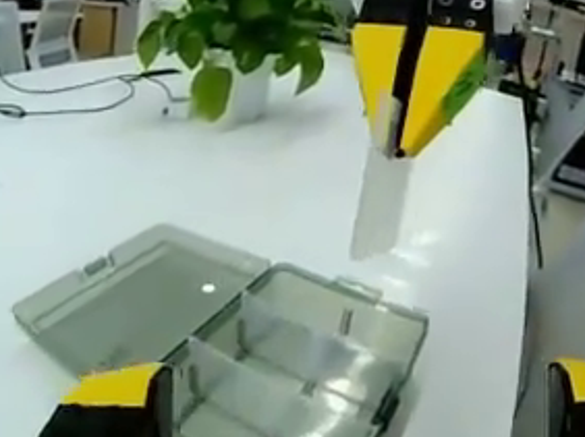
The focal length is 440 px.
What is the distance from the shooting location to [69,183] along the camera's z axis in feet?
1.536

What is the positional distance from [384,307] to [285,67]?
2.030ft

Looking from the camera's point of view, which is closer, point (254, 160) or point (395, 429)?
point (395, 429)

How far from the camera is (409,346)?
277mm

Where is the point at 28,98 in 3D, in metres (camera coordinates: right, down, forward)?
(-0.544, -0.223, 0.743)

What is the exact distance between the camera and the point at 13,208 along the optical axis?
40.3cm

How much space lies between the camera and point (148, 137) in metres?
0.628

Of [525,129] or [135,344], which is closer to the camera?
[135,344]

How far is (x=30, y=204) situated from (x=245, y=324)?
0.973 feet

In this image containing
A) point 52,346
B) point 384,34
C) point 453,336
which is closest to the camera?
point 384,34

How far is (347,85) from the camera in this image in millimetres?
1187

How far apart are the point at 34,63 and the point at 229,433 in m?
2.694

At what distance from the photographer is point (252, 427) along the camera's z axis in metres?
0.235

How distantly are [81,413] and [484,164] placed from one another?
0.753 m

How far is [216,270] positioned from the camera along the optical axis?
0.330 m

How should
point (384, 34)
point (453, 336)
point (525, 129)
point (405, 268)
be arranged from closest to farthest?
point (384, 34)
point (453, 336)
point (405, 268)
point (525, 129)

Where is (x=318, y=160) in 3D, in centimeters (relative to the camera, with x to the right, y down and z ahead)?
(3.7, -8.4, 62.9)

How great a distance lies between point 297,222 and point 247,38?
1.113 feet

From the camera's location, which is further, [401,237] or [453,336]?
[401,237]

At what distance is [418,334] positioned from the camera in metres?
0.271

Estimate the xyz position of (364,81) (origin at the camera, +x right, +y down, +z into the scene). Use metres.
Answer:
(0.024, -0.047, 0.144)

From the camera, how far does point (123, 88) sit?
2.863 ft

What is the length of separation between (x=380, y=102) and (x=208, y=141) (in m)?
0.535
